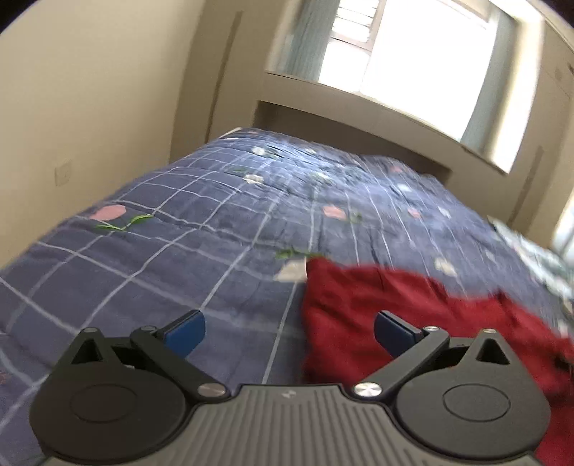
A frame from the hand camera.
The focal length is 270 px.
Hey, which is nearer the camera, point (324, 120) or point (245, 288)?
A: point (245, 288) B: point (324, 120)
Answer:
A
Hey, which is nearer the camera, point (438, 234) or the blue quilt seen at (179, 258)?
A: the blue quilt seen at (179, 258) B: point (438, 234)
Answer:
A
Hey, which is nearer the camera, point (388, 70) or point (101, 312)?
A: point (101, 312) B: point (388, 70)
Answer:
A
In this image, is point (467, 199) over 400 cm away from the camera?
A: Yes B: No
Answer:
B
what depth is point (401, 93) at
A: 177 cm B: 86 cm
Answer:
A
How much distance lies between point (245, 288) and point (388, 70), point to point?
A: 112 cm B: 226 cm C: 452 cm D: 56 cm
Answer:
B
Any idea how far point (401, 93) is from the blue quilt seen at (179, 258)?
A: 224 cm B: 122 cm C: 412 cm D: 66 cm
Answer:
A
